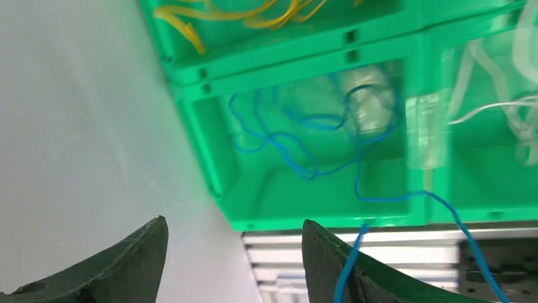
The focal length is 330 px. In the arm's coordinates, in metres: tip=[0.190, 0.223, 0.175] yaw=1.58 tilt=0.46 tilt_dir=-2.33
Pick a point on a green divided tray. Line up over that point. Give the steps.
Green divided tray: pixel (496, 190)
Spot straight below the gripper: (299, 109)
Error right in the picture ≈ 0.138 m
Error up in the picture ≈ -0.016 m
Picture right, in the arm's axes = (cos(yaw), sin(yaw)) = (cos(1.58), sin(1.58)) = (-0.009, 1.000)
Picture up, in the arm's axes = (-sin(yaw), cos(yaw)) = (-1.000, -0.009)
Move = error right × picture right + error up × picture up = 0.138 × (-0.009, 1.000) + (-0.016) × (-1.000, -0.009) = (0.015, 0.138) m
New position = tip + move = (0.190, 0.223) + (0.015, 0.138) = (0.205, 0.361) m
Length of the move = √(0.015² + 0.138²) = 0.139 m
Lined up before moving (within 0.02 m)? 0.139 ≥ 0.02, so no
